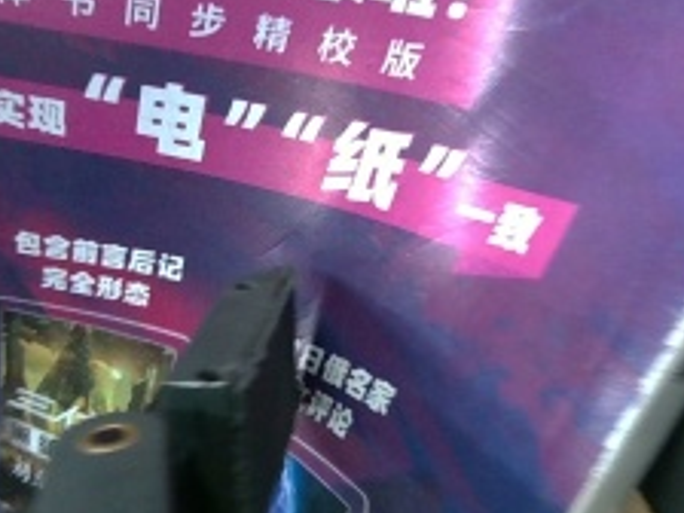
From where the picture was taken, point (203, 392) is about 2.8 inches away.
Looking through the camera, point (282, 233) is about 4.3 inches away.
From point (230, 499) to point (282, 233) it is 1.9 inches.
The camera depth at point (224, 447) is 2.8 inches.
From the viewpoint of this photo, point (230, 499) is 2.9 inches away.
